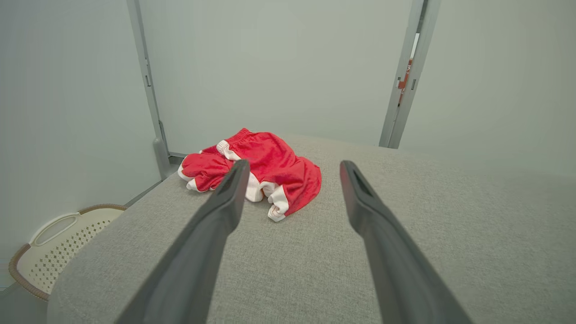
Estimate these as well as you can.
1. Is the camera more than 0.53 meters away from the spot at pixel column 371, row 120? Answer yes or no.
yes
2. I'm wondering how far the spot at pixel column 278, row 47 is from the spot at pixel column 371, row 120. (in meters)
0.44
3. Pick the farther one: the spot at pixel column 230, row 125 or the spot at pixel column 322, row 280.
spot at pixel column 230, row 125
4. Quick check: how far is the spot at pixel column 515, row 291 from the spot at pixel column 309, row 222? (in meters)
0.23
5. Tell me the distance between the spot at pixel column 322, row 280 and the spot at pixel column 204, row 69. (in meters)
0.90
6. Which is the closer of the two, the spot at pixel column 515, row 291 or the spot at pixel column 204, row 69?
spot at pixel column 515, row 291
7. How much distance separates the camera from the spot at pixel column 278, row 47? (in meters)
0.79
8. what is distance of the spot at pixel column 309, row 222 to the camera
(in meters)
0.30
